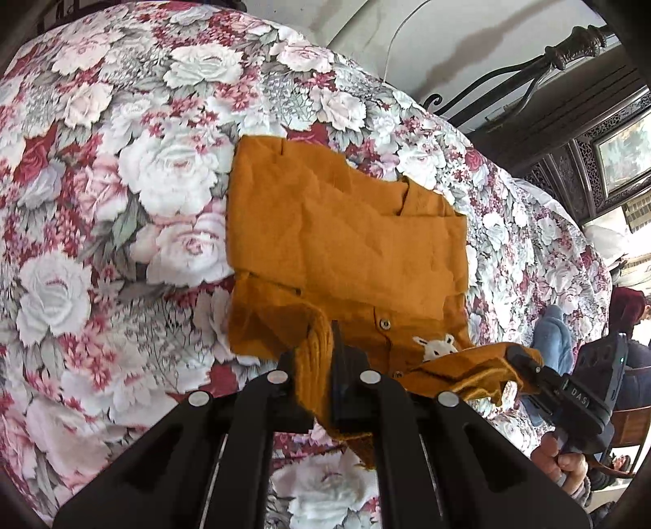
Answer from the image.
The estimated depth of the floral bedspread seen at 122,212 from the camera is 15 cm.
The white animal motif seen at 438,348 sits 27 cm from the camera.
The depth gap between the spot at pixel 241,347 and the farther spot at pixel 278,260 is 3 cm.
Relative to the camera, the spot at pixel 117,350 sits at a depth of 14 cm.
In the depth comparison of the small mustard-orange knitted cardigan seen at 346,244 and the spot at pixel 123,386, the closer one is the spot at pixel 123,386.
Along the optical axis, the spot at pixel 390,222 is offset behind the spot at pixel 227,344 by 9 cm.
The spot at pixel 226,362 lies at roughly 18 cm from the camera.
